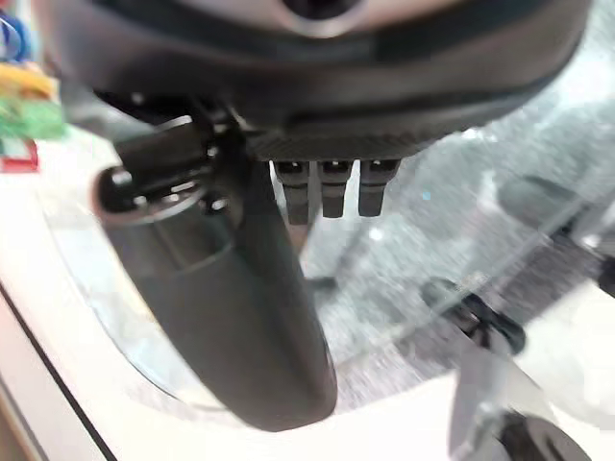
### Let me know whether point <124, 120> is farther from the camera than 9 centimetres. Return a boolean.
False

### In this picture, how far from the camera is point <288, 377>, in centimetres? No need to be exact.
Its depth is about 10 centimetres.

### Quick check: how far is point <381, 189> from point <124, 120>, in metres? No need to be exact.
Just about 0.11 metres.

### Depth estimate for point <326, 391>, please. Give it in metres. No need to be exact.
Looks like 0.13 metres.

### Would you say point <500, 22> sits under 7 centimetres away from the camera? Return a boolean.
True

